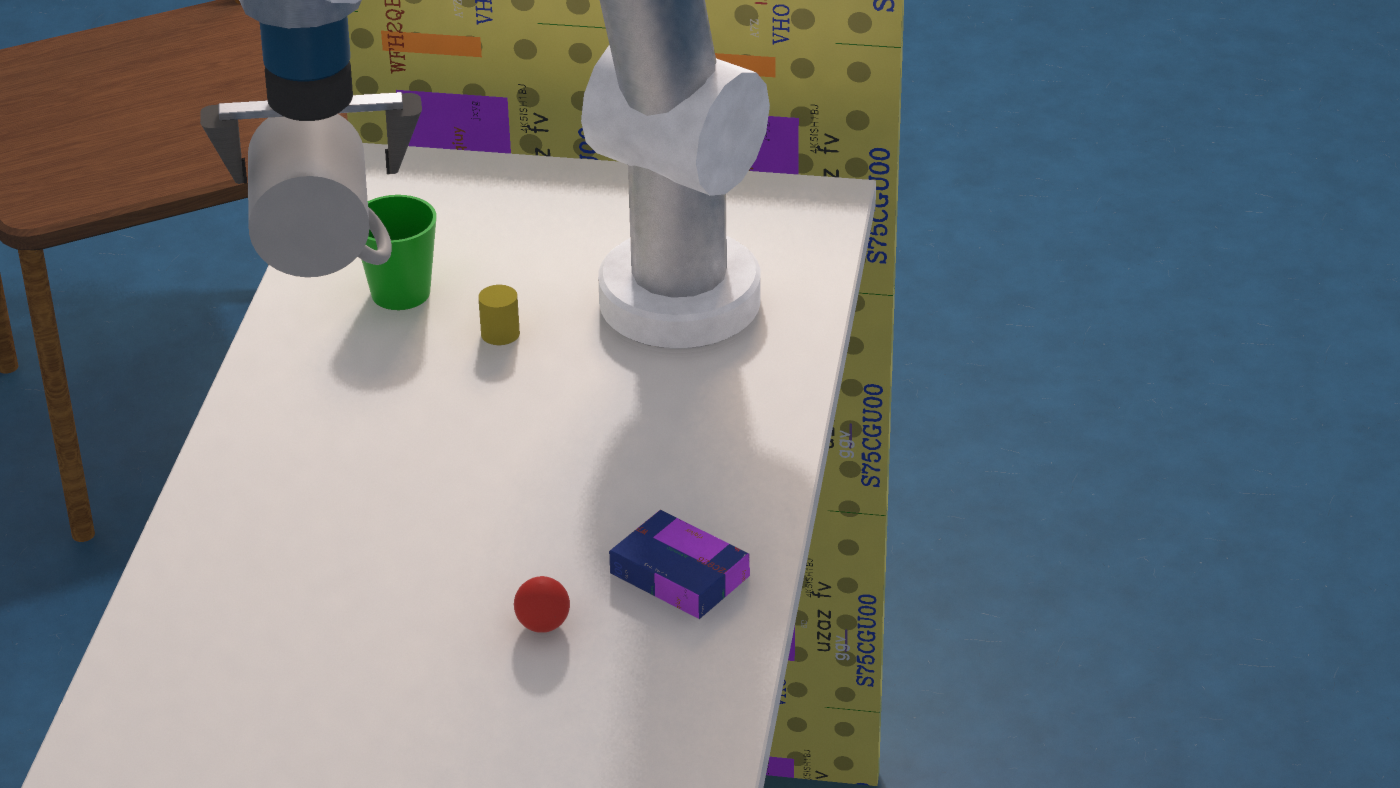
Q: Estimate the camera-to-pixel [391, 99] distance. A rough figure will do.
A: 2.0 m
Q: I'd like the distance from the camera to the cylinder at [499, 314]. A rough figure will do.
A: 2.4 m
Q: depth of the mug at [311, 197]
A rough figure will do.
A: 1.9 m
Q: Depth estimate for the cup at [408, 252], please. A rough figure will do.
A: 2.4 m
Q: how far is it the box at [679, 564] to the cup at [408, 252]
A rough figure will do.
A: 0.4 m
